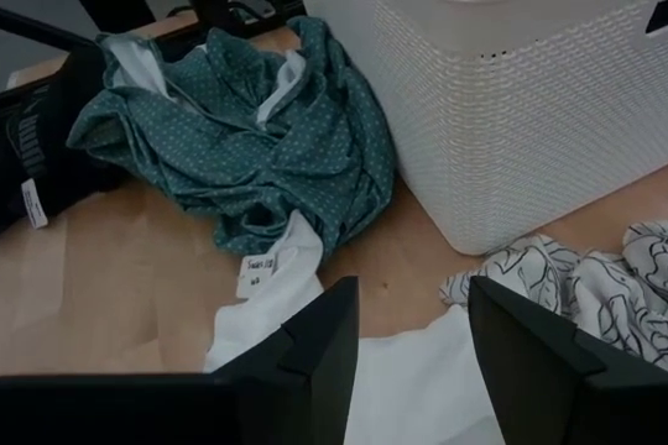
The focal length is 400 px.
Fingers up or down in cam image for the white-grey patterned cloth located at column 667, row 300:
down
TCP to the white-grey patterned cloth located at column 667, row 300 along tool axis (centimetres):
10.7
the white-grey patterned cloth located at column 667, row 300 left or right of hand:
right
